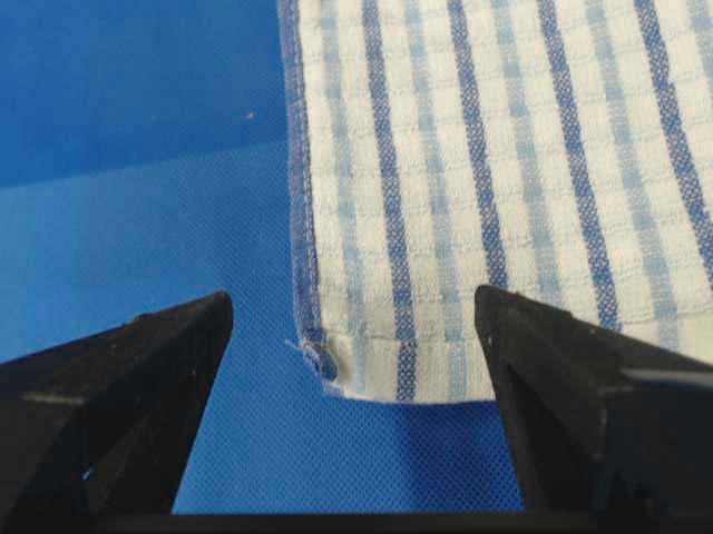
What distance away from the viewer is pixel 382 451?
0.196m

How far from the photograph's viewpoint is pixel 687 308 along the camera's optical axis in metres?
0.190

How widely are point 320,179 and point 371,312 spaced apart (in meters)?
0.044

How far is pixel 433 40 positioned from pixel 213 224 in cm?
9.0

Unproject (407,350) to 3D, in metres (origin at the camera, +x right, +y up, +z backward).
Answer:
(0.015, -0.020, -0.200)

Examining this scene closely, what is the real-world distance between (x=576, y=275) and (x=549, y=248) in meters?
0.010

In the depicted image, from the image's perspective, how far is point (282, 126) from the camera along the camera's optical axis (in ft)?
0.765

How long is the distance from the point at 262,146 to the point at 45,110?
8.1 centimetres

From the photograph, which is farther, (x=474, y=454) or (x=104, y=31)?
(x=104, y=31)

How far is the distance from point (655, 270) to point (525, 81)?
68 mm

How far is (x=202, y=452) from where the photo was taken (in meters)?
0.207

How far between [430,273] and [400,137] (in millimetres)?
44

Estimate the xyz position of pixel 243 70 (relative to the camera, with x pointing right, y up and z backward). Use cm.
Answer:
(-3.6, 6.9, -24.0)

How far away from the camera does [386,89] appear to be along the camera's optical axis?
224 millimetres

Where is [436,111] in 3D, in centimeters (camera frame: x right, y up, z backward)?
(2.5, 5.0, -21.9)

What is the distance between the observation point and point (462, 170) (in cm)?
21.2

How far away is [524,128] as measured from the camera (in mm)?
213

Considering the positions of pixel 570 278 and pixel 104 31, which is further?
pixel 104 31

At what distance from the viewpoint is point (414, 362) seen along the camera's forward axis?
0.653ft

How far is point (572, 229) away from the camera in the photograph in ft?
0.662
